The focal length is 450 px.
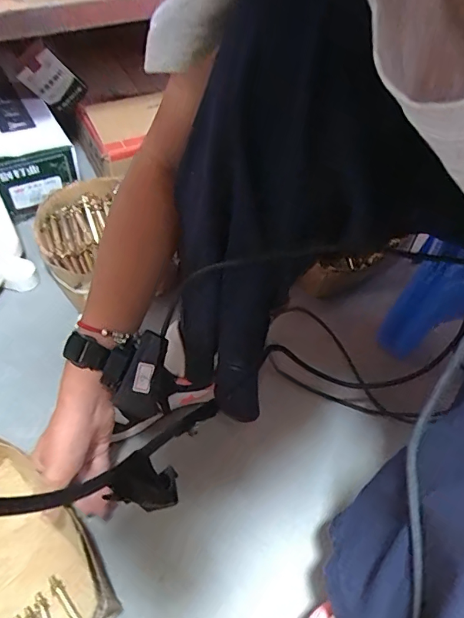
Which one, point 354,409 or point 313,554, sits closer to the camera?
point 313,554

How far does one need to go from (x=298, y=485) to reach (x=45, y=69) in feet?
2.451

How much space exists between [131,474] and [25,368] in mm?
494

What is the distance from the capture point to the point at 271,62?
0.281 m

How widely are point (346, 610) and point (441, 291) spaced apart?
38.7cm

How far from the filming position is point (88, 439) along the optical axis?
0.406 meters

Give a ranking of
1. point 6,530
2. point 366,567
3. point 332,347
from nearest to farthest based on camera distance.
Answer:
point 366,567 → point 6,530 → point 332,347

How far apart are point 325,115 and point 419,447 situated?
216 millimetres

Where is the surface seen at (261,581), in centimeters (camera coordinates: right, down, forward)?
(3.1, 28.2, 46.9)

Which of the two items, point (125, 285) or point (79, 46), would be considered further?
point (79, 46)

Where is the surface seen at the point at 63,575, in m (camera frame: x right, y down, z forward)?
(-0.165, 0.261, 0.445)

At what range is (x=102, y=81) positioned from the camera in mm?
847

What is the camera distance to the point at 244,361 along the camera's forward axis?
0.402 m

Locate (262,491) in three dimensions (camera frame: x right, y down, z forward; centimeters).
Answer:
(3.5, 20.8, 51.7)

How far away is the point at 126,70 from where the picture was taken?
892mm

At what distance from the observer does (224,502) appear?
50.0cm

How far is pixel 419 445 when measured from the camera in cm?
25.4

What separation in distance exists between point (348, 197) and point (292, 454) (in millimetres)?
335

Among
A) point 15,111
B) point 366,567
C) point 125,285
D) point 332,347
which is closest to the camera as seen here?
point 366,567

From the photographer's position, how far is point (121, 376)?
15.03 inches

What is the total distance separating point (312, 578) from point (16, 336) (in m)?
0.479

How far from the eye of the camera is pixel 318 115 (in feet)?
0.990

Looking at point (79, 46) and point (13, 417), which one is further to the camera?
point (79, 46)
